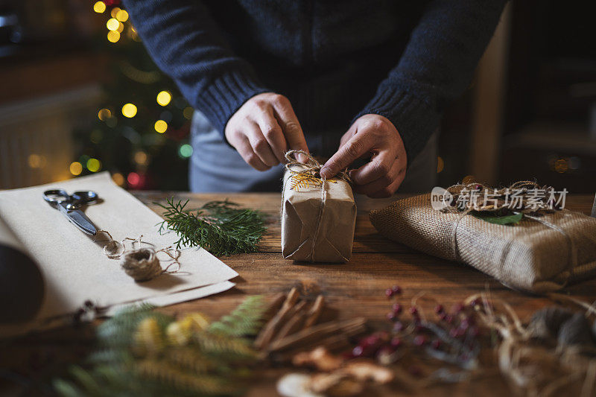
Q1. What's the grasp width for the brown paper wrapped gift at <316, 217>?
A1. approximately 9.6 centimeters

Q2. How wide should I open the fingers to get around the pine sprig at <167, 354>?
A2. approximately 9.1 centimeters

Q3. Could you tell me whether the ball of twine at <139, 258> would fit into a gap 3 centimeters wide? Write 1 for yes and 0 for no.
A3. 0

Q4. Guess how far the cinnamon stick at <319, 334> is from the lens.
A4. approximately 69.0 centimeters

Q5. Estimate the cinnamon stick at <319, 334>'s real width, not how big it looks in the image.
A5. approximately 1.5 centimeters

